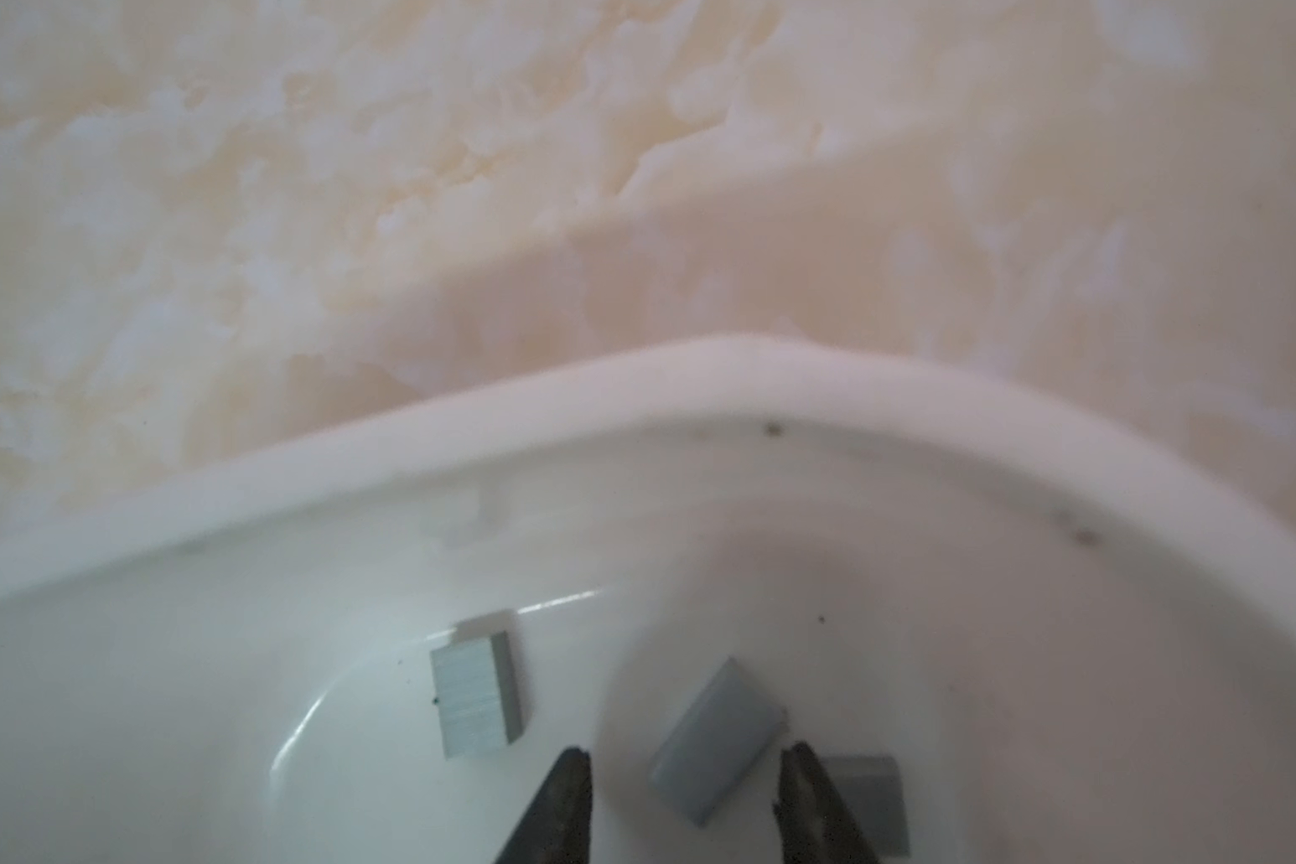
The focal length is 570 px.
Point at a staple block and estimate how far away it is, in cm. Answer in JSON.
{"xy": [714, 742], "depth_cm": 9.8}
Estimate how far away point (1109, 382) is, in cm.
9.8
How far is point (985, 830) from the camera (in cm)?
9.1
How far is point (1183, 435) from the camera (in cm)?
9.6
